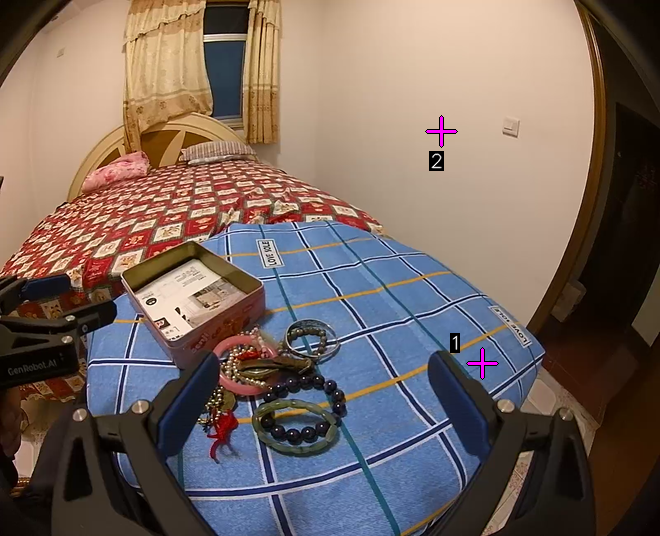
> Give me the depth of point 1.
25.7 cm.
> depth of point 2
113.9 cm.
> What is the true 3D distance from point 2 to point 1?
138.6 cm.
